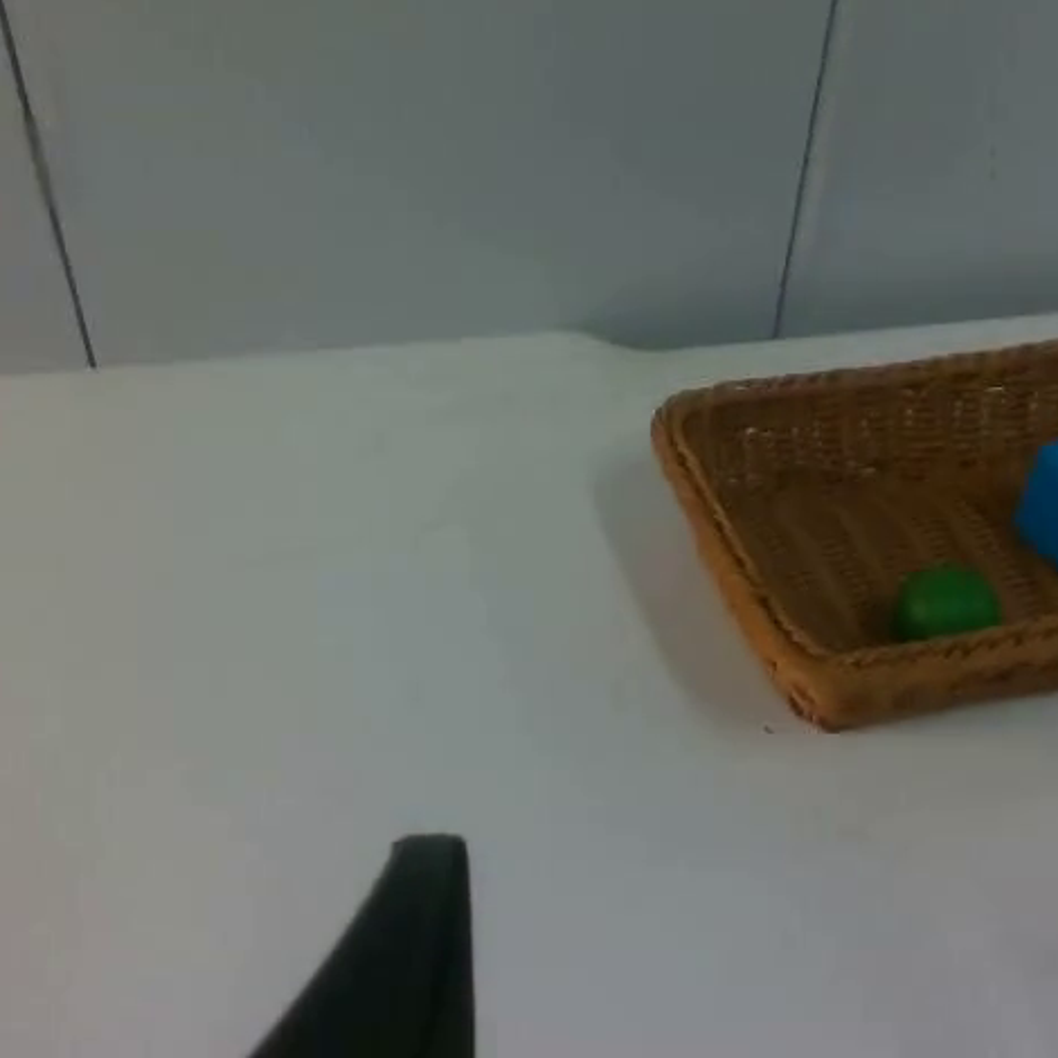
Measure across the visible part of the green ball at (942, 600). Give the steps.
Physical size: about 4.0 cm
Opposite edges: (897, 608), (994, 592)
Size in pixels = sqrt((994 - 897)^2 + (608 - 592)^2) = 98 px
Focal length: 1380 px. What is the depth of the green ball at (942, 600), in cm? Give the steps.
Depth = focal length * physical size / size in pixels = 1380 * 4.0 / 98 = 56.3 cm
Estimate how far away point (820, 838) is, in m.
0.55
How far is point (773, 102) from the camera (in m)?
0.72
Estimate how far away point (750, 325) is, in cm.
82.5
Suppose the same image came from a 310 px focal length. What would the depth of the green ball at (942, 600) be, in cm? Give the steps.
Depth = focal length * physical size / size in pixels = 310 * 4.0 / 98 = 12.7 cm
